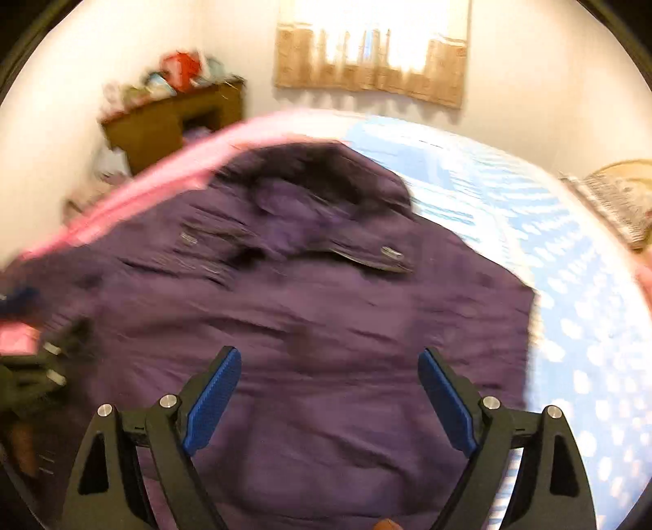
How far does the camera sit from the spot at (340, 268)? In metres, please. Answer: The spot at (340, 268) has a depth from the camera of 0.205 m.
Is the spot at (431, 173) or the spot at (237, 75) the nearer one? Answer: Of the spot at (431, 173) and the spot at (237, 75), nearest the camera position is the spot at (431, 173).
How far off is the spot at (297, 147) from whoever took this picture? In metres, please. Answer: The picture puts the spot at (297, 147) at a depth of 0.287 m.
